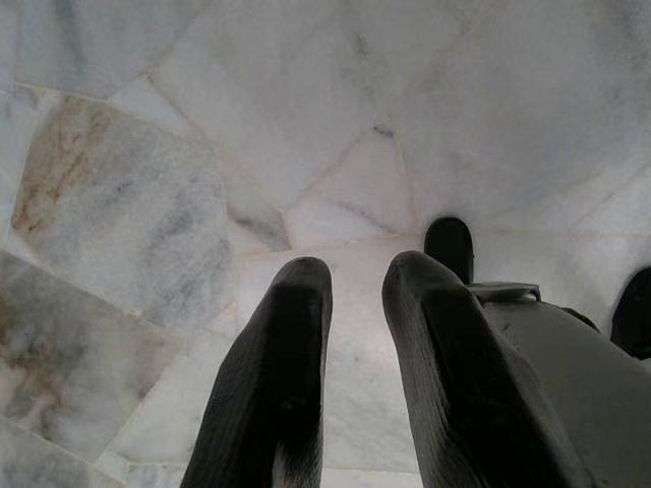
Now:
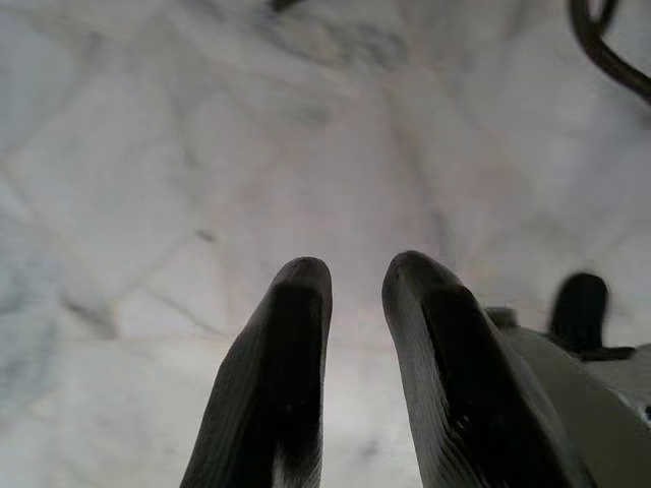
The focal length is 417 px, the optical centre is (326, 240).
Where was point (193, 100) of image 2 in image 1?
out of view
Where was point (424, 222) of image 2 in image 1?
[635, 92]
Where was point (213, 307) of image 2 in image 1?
[398, 206]
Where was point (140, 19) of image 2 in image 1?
out of view
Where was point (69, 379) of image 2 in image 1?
[244, 295]
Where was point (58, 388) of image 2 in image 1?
[233, 304]
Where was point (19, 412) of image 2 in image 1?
[196, 329]
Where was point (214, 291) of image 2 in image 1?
[398, 189]
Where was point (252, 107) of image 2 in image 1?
out of view
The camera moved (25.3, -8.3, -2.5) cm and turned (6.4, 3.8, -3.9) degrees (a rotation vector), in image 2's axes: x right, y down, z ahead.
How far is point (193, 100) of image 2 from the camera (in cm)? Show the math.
In image 1: out of view, so can't triangulate
Depth ~ 74.4 cm
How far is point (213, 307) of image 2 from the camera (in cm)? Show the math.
In image 1: (398, 206)
Lens distortion: small
Corrected for the turn = (398, 206) rotated by (-6.4, -3.8, 3.9) degrees = (370, 257)
Disparity in x = 370 - 213 = 157 px
Pixels from centre = 370 - 326 = 44 px
Depth = (focal length * move right - pixels from centre * move ahead) / disparity = (417 * 25.3 - 44 * (-2.5)) / 157 = (10550.1 - (-110)) / 157 = 10660.1 / 157 = 67.9 cm
